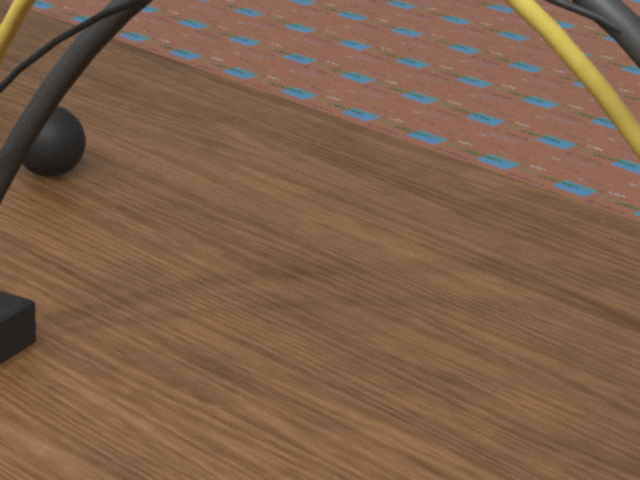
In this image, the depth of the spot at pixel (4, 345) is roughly 0.92m.
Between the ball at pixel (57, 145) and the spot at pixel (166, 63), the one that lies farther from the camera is the spot at pixel (166, 63).
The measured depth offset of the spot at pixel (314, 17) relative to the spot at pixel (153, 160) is 3.25m.
